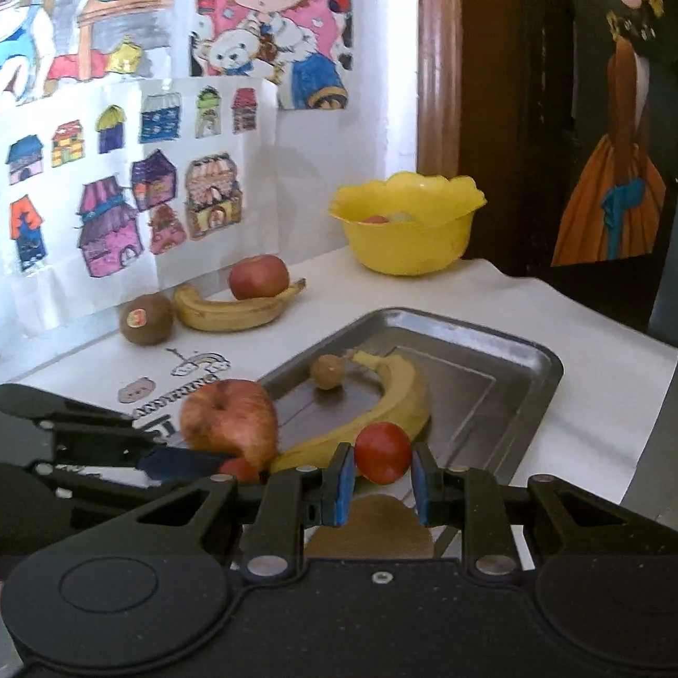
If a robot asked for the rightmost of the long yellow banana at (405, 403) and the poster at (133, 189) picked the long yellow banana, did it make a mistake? no
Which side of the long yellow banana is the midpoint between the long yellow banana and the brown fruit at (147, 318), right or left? left
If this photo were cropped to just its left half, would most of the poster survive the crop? yes
